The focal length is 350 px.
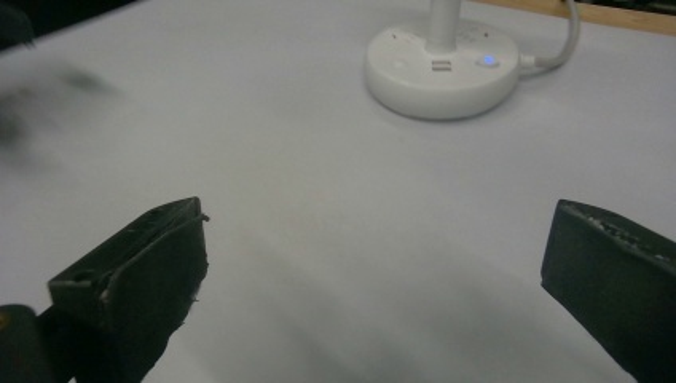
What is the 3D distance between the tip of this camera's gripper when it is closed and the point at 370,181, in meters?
0.112

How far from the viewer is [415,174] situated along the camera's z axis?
0.223 meters

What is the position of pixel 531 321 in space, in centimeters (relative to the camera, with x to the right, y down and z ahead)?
(8.8, 5.9, 15.7)

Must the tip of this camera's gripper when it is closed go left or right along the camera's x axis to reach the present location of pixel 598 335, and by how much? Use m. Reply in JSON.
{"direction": "right", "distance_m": 0.046}

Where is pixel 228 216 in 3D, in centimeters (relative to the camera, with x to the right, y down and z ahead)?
(-6.7, 1.6, 21.4)

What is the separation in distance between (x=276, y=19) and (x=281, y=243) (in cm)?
31.5

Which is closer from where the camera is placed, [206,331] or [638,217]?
[206,331]

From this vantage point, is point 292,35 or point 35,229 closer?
point 35,229

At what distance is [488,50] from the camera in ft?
0.850

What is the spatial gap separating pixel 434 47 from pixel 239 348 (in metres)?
0.238

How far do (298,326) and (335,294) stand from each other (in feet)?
0.076

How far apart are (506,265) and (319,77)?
22.1 cm

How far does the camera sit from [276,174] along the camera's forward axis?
235 mm

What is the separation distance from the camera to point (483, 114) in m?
0.257

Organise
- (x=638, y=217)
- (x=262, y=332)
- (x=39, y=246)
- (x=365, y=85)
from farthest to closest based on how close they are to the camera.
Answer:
(x=365, y=85), (x=39, y=246), (x=638, y=217), (x=262, y=332)

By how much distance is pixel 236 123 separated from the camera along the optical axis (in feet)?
0.910

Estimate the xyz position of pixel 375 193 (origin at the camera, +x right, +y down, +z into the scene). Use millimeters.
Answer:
(24, 2, 215)

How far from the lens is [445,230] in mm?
193

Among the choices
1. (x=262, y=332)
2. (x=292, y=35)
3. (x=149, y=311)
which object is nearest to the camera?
(x=149, y=311)

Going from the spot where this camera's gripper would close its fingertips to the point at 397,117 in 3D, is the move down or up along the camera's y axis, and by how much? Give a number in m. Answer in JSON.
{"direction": "up", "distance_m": 0.063}

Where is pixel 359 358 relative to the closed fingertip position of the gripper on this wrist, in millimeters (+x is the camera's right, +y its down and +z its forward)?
(1, 67, 40)

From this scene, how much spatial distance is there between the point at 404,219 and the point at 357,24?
0.875 ft

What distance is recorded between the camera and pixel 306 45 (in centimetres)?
35.7

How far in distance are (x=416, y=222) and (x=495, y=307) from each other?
0.059 meters

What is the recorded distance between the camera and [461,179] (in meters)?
0.217

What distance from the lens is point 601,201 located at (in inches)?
7.76

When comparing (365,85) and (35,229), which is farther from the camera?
(365,85)
